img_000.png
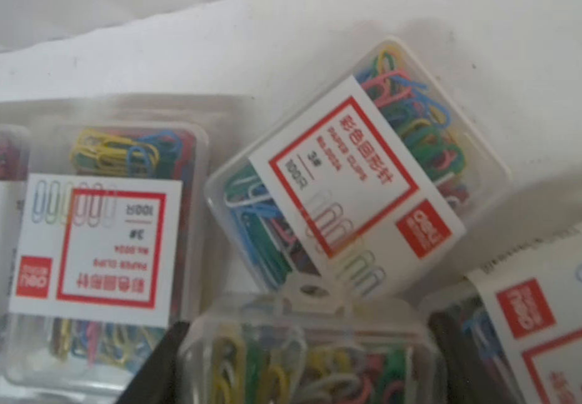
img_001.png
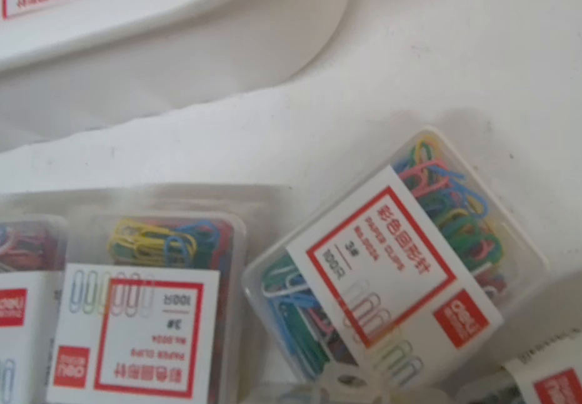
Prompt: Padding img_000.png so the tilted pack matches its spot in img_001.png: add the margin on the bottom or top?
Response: top

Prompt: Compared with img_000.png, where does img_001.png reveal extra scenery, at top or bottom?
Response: top

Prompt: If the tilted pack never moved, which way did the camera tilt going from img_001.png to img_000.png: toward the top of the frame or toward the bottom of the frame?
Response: toward the bottom of the frame

